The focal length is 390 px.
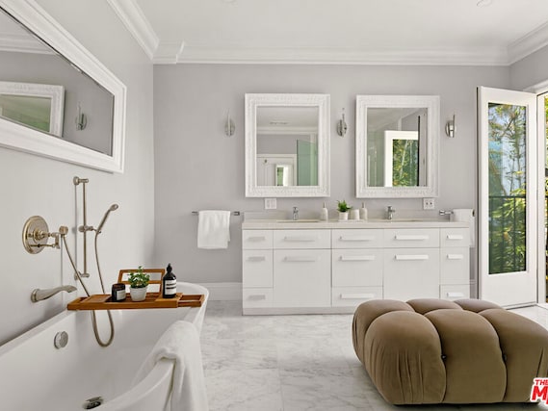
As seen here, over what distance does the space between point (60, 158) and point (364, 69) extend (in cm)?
311

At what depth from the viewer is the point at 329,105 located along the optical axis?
155 inches

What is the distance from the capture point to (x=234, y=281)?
13.0ft

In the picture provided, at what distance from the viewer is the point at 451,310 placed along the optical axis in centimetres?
211

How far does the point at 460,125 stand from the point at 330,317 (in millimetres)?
2416

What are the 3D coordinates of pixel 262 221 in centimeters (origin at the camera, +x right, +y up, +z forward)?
(-11, -16, 377)

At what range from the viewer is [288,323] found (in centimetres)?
323

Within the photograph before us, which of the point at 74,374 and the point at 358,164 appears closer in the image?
the point at 74,374

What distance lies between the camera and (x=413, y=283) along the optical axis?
3506 millimetres

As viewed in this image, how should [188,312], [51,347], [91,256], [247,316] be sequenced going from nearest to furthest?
[51,347] < [188,312] < [91,256] < [247,316]

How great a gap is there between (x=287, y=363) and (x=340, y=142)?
2.33 m

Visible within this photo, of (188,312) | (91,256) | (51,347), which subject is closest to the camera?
(51,347)

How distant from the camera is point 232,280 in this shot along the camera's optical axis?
3.97m

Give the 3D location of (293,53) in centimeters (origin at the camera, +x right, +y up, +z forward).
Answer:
(19, 153, 388)

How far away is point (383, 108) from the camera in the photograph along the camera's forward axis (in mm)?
3963

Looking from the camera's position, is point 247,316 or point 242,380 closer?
point 242,380

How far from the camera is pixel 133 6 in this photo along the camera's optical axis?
2975 millimetres

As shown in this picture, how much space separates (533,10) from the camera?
319cm

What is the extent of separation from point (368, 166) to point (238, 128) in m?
1.38

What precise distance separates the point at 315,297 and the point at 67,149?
2.35 metres

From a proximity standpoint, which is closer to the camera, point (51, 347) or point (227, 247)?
point (51, 347)

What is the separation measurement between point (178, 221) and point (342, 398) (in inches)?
98.0

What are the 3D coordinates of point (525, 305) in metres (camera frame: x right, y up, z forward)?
(2.42, -0.97, 3.75)
